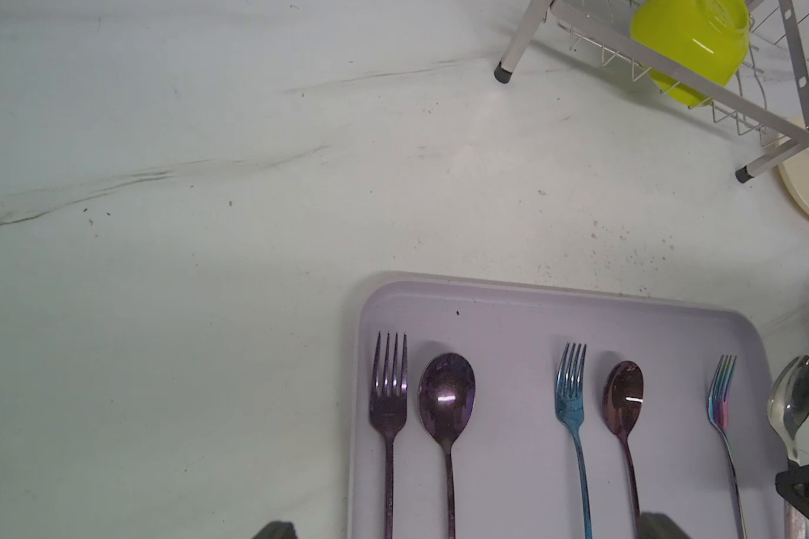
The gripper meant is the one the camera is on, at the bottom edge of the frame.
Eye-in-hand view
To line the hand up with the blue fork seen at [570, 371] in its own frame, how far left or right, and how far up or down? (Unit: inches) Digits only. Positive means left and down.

[-4, 4]

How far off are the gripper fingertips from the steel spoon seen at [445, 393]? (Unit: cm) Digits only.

16

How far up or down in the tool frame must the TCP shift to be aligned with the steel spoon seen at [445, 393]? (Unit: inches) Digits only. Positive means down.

3

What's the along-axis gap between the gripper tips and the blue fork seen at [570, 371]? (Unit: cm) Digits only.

19

